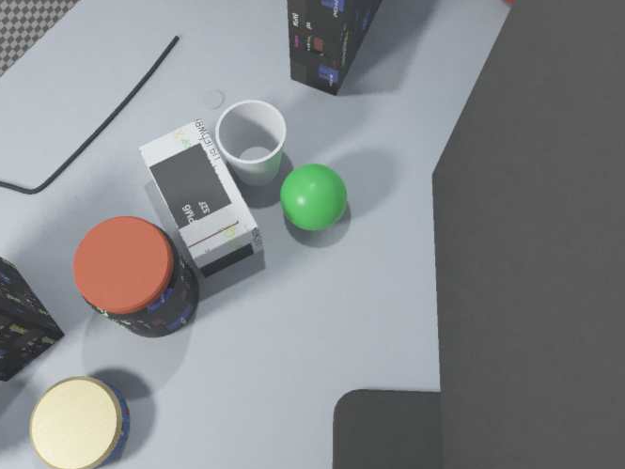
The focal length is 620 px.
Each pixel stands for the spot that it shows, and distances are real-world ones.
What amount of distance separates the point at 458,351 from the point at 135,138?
42.2cm

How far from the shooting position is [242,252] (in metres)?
0.612

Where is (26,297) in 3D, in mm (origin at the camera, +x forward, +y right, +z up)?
(579, -273, -60)

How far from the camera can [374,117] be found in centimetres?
68.5

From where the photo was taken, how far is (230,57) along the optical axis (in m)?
0.708

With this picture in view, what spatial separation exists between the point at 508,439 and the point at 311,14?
16.16 inches

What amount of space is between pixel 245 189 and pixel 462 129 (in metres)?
0.279

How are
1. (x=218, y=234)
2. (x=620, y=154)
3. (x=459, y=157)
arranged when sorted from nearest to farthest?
(x=620, y=154) → (x=459, y=157) → (x=218, y=234)

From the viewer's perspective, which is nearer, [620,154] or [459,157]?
[620,154]

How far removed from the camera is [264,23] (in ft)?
2.372

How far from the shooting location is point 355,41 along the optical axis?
0.674 m

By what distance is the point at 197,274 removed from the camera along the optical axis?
2.065 ft

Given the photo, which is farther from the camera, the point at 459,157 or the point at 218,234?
the point at 218,234

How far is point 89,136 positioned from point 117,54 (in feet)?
0.358

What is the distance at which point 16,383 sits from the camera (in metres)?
0.594

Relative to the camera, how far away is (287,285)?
0.627m

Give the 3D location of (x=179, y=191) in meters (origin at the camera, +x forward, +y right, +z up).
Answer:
(0.580, -0.126, 0.041)

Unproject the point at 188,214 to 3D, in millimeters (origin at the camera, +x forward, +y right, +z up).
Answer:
(573, -115, 18)

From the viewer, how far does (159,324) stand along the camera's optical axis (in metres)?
0.554

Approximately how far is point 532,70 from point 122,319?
0.362m

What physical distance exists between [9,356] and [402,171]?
1.404ft

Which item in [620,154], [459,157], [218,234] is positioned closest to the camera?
[620,154]
